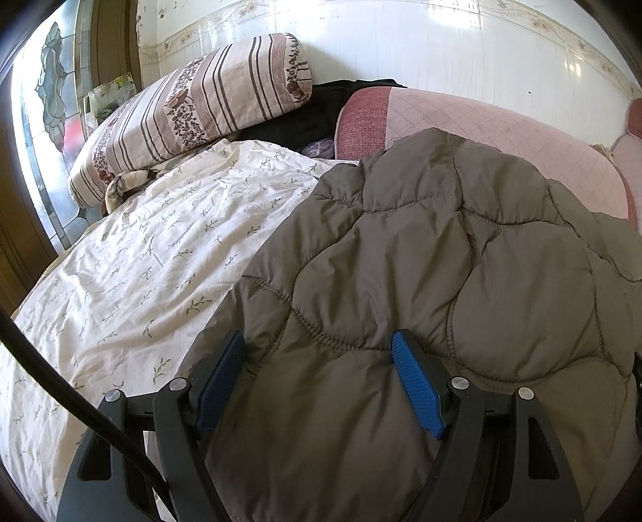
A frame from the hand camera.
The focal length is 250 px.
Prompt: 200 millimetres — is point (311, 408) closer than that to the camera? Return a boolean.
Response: true

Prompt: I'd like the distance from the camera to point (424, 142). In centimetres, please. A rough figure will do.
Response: I'd estimate 16 centimetres.

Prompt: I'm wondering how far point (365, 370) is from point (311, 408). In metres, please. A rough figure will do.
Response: I'd say 0.03 metres.

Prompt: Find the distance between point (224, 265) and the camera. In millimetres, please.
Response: Approximately 264 millimetres.

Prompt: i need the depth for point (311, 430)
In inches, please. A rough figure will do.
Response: The camera is 4 inches from point (311, 430).

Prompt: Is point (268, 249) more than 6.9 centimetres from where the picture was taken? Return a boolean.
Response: true

